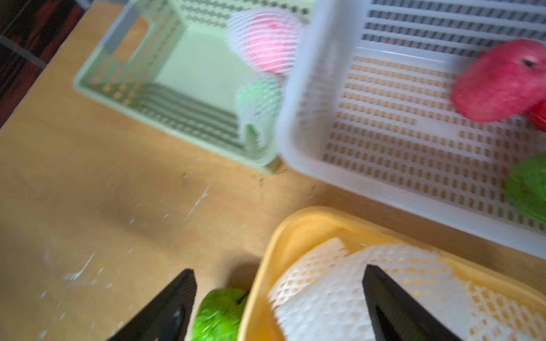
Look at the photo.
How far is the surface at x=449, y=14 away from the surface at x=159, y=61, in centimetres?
42.5 centimetres

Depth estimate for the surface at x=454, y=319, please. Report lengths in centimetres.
14.1 centimetres

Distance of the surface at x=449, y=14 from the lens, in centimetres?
23.2 centimetres

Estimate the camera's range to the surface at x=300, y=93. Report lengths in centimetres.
17.9 centimetres

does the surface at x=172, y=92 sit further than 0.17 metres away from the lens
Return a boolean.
true

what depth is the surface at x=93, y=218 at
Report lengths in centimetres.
29.0 centimetres

